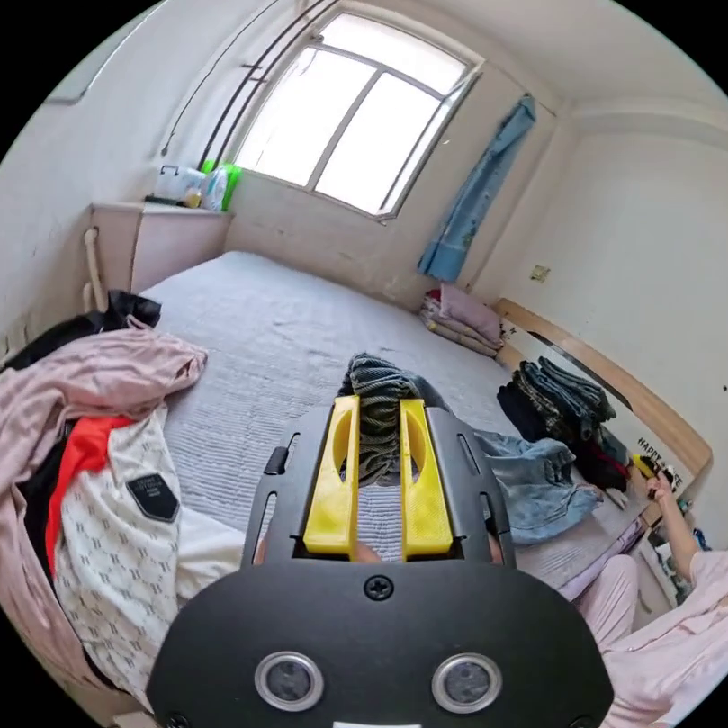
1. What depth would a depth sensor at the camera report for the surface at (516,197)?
84.2 in.
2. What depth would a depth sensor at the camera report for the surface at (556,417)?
40.8 in.
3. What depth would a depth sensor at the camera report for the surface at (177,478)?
13.5 in.
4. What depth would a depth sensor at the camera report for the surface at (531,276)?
89.2 in.
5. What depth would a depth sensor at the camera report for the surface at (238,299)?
46.2 in.
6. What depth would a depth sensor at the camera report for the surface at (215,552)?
10.5 in.
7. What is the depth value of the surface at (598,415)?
35.7 in.
